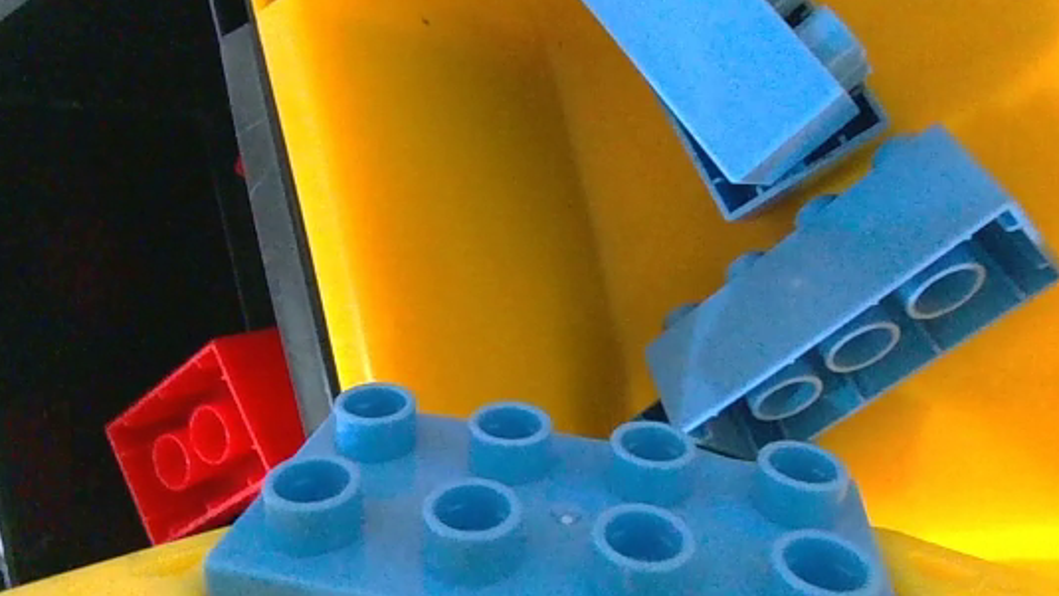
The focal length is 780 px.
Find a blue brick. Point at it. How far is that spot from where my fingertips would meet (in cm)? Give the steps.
Where the fingertips would meet: at (554, 570), depth: about 9.3 cm
Blue brick: at (561, 583), depth: about 7.1 cm
Ahead = object depth - fingertip depth = 7.1 - 9.3 = -2.2 cm
Right of the fingertips: about 0.0 cm
Down from the fingertips: about -0.7 cm
Distance = sqrt(ahead^2 + right^2 + down^2) = sqrt((-2.2)^2 + 0.0^2 + (-0.7)^2) = 2.3 cm
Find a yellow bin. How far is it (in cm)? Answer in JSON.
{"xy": [414, 86], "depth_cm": 13.3}
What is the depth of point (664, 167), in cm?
16.9
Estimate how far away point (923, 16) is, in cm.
14.3
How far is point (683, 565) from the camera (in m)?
0.068
